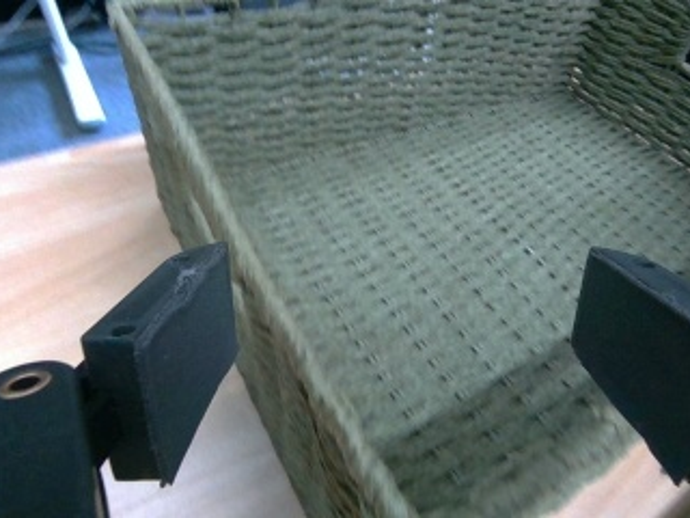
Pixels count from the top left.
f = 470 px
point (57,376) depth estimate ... 6.5 cm
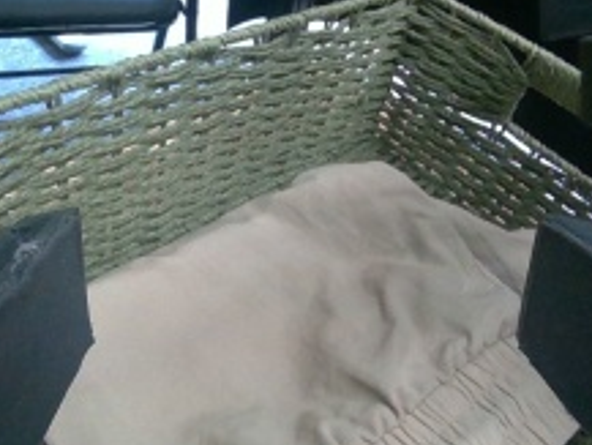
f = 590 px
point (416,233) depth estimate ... 31.6 cm
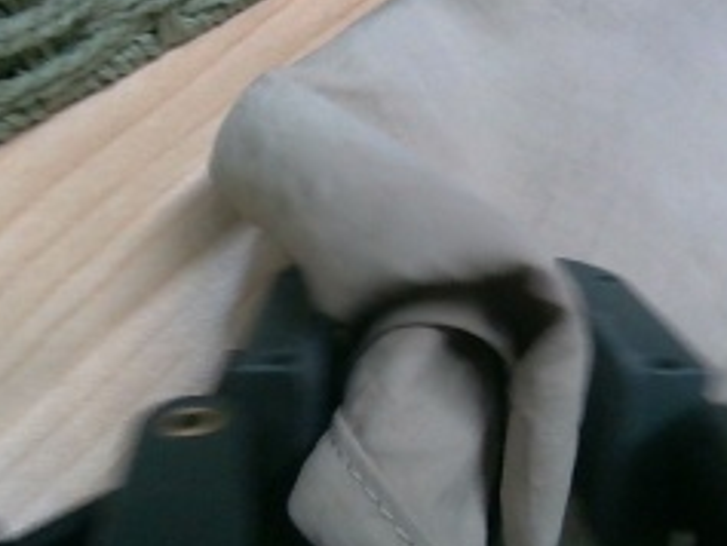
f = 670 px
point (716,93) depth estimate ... 13.9 cm
